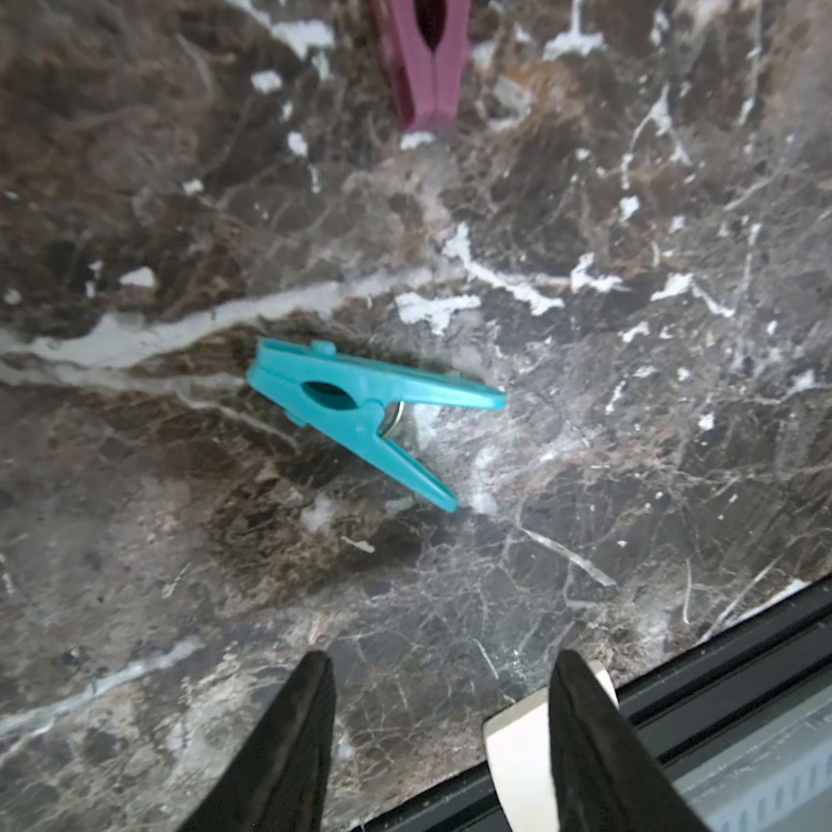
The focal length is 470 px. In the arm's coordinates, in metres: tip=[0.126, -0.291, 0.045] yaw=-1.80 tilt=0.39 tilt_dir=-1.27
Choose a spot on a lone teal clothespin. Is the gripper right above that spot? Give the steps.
Lone teal clothespin: at (362, 403)
Where the gripper would land: (396, 581)
Offset right in the image: about -0.009 m
Offset up in the image: about 0.051 m
Image right, in the arm's axes = (cos(yaw), sin(yaw)) = (cos(-1.80), sin(-1.80)) = (-0.227, -0.974)
Image up, in the arm's axes = (-sin(yaw), cos(yaw)) = (0.974, -0.227)
Move = offset right * image right + offset up * image up = -0.009 * (-0.227, -0.974) + 0.051 * (0.974, -0.227) = (0.052, -0.003) m
New position = tip + move = (0.126, -0.291) + (0.052, -0.003) = (0.178, -0.294) m
Length of the move = sqrt(0.052^2 + (-0.003)^2) = 0.052 m
Lined up (within 0.02 m)? 0.052 >= 0.02, so no
